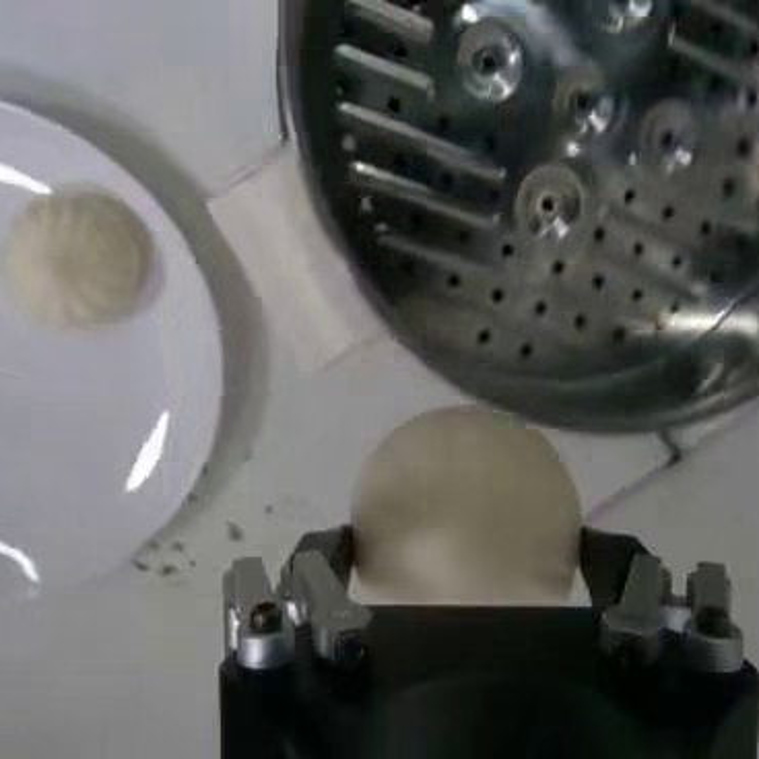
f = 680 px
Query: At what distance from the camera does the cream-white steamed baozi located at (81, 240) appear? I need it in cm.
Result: 42.3 cm
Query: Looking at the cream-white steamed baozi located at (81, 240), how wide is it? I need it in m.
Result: 0.091 m
